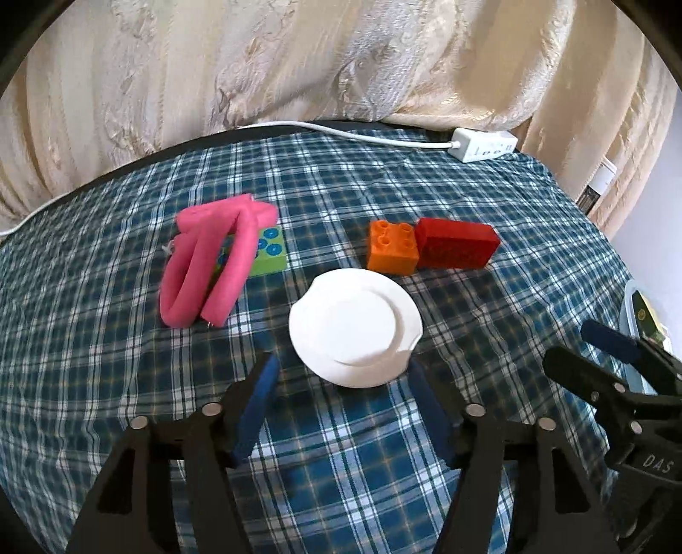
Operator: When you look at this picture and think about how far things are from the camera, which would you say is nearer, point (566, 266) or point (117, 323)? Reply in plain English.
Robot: Point (117, 323) is closest.
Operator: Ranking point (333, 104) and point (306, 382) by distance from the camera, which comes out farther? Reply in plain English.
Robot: Point (333, 104) is more distant.
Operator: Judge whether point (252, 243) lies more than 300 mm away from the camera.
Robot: No
